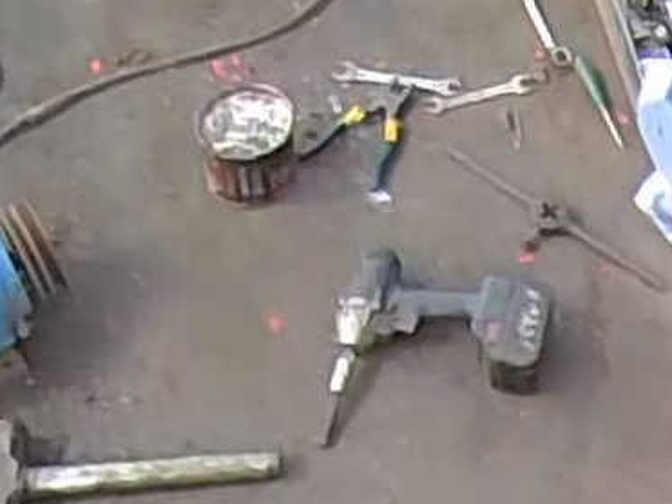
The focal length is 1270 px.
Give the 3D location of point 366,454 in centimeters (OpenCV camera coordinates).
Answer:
(3.7, 23.4, 148.9)

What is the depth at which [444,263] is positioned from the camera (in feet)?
5.484

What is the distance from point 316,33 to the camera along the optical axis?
203.1 cm

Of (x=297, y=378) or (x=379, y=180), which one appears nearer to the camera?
(x=297, y=378)

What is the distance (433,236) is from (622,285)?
26.2 centimetres

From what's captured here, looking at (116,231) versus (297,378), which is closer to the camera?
(297,378)

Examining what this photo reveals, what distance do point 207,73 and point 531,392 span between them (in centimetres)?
75.1

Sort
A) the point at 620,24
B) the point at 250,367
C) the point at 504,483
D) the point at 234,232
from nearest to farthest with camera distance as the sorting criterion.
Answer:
the point at 504,483 < the point at 250,367 < the point at 234,232 < the point at 620,24

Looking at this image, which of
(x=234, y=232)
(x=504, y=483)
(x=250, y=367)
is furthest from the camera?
(x=234, y=232)

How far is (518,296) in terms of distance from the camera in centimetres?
151.0

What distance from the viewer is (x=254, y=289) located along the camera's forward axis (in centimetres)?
167.3

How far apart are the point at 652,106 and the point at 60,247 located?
756mm

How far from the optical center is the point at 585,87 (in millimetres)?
1847

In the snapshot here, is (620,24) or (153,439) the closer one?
(153,439)

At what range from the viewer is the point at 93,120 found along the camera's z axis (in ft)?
6.224

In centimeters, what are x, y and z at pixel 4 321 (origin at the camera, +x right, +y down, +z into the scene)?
(-39.7, 8.3, 155.9)

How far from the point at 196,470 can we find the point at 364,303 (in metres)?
0.277

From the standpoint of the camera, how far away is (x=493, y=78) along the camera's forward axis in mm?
1875

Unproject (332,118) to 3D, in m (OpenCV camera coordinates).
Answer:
(-0.005, -0.197, 1.872)

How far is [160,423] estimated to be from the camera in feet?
5.156

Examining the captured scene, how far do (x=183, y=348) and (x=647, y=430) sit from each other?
57.6cm

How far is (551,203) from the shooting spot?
170.3cm

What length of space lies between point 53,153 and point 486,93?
0.636 m
